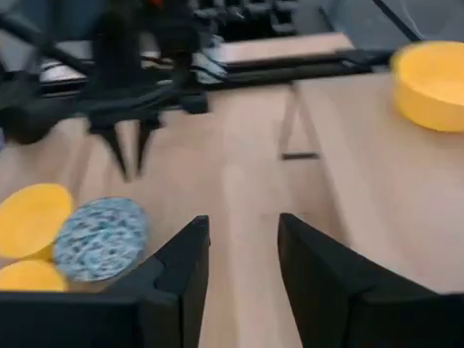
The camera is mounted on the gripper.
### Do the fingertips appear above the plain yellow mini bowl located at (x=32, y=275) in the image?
Yes

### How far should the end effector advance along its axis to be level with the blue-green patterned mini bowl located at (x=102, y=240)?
277 mm

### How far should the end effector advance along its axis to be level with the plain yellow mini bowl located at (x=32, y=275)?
228 mm

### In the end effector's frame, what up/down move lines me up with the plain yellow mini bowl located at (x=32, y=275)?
Down: 206 mm

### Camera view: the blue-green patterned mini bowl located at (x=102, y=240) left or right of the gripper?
Left

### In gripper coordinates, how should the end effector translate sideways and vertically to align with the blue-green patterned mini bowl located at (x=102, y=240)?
Left: 160 mm, down: 184 mm

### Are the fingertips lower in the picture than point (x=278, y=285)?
No

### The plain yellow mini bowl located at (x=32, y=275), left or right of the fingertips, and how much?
Left: 237 mm

